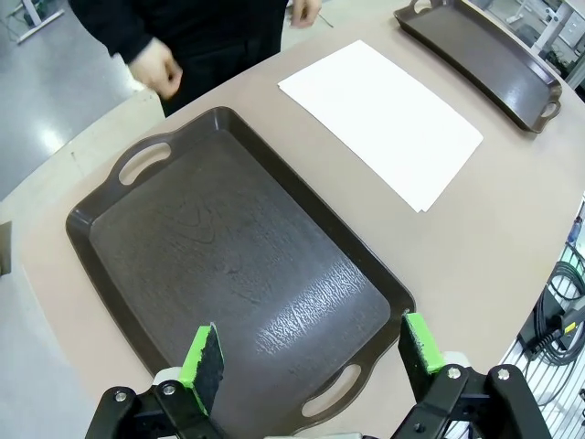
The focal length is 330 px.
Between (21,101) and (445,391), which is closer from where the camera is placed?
(445,391)

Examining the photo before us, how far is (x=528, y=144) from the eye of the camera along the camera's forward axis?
0.512 meters

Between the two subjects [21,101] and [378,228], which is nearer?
[378,228]

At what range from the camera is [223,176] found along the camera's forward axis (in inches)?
17.12

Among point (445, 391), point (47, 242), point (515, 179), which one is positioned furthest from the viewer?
point (515, 179)

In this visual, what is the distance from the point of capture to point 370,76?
527mm

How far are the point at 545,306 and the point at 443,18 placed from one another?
692 mm

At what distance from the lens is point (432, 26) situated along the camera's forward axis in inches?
23.79

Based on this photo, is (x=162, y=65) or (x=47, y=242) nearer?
(x=47, y=242)

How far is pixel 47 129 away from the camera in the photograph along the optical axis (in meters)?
1.470

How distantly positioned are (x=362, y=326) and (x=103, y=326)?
32.4 centimetres

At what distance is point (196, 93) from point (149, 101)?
104.4cm

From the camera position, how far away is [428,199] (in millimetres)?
448

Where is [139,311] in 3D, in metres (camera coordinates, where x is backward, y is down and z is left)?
(-0.365, 0.109, 0.185)

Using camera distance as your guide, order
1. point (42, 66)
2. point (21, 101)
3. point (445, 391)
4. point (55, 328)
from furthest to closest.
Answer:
point (42, 66), point (21, 101), point (55, 328), point (445, 391)

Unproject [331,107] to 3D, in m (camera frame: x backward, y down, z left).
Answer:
(-0.494, -0.180, -0.063)

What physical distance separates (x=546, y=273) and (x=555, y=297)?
0.744 ft

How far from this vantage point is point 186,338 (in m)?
0.358

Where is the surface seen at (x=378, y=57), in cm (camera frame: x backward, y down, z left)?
(-55.0, -30.9, -16.5)

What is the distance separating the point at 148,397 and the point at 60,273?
39.4cm

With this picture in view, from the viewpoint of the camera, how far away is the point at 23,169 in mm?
1368

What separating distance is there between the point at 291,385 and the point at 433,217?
0.295m

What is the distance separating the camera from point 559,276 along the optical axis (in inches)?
22.30
